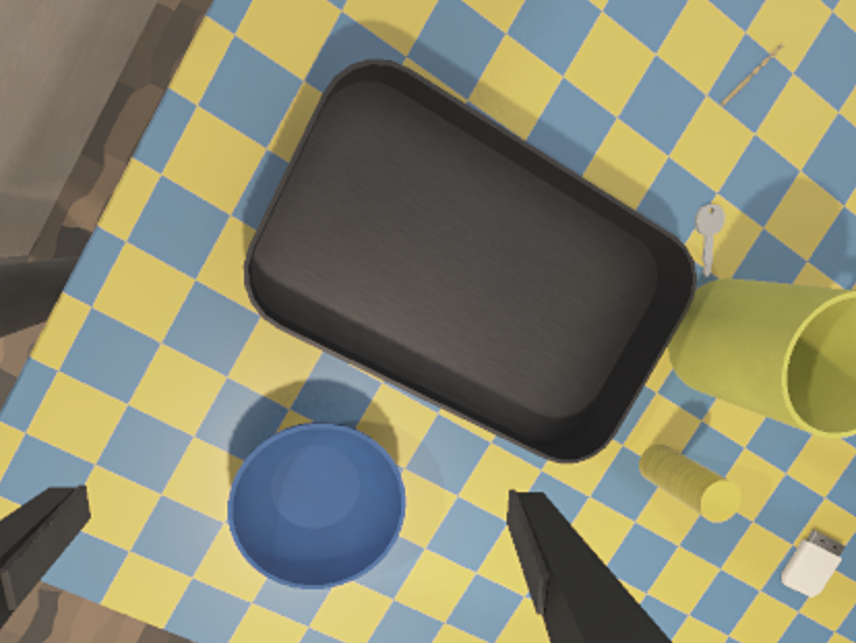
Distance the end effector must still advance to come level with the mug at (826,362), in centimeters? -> 25.9 cm
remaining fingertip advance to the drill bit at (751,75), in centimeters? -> 32.1 cm
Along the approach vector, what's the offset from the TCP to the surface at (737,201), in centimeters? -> 31.5 cm
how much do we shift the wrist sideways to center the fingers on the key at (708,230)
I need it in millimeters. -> 237 mm to the right
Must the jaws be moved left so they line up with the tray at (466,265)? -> nope
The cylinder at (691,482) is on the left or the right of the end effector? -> right
